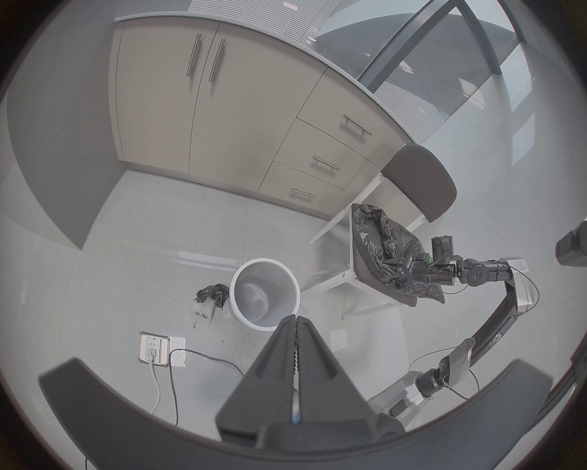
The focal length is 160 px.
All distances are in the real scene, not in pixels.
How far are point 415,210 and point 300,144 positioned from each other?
3.469ft

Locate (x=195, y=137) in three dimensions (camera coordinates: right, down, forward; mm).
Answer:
(-406, -406, 541)

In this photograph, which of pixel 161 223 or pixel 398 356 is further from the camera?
pixel 398 356

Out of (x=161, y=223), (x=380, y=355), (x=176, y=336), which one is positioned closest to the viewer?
(x=176, y=336)

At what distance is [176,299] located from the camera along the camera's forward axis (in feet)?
1.710

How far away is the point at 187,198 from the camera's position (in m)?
0.747

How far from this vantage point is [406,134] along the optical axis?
1.891 ft

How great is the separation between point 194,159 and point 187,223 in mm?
302

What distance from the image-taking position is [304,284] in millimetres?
852

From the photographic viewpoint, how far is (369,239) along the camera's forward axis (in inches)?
18.97

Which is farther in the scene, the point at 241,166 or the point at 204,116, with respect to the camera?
the point at 241,166

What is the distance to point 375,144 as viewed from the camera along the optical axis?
25.03 inches

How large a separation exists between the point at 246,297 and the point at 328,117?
0.820 m

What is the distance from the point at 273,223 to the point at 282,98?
64.8 centimetres

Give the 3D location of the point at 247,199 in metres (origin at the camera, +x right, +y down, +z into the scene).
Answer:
(-0.281, -0.214, 0.945)

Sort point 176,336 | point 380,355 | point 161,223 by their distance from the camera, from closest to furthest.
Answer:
point 176,336 < point 161,223 < point 380,355

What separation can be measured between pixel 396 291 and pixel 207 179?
100.8 centimetres

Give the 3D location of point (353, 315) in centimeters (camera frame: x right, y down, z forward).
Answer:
(32.8, 44.1, 79.1)

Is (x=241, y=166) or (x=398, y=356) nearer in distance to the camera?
(x=241, y=166)

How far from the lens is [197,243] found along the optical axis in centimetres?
67.3

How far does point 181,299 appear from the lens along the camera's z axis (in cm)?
53.1

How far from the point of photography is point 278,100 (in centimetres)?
47.2

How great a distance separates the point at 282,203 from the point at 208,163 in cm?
51.0
